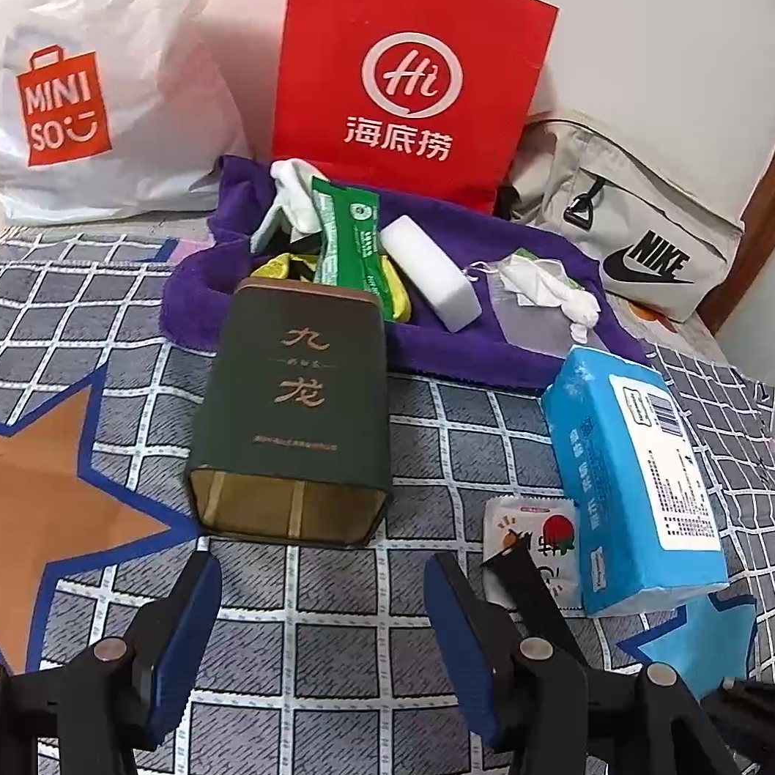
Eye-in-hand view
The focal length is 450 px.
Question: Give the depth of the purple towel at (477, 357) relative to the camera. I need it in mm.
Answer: 264

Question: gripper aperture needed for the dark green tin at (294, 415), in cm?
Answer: 7.6

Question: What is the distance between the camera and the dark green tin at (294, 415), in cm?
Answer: 17.4

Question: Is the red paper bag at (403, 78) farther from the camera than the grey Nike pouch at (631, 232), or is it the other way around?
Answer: grey Nike pouch

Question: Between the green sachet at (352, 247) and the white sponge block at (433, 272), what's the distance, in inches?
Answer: 2.2

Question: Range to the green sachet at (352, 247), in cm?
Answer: 27.9

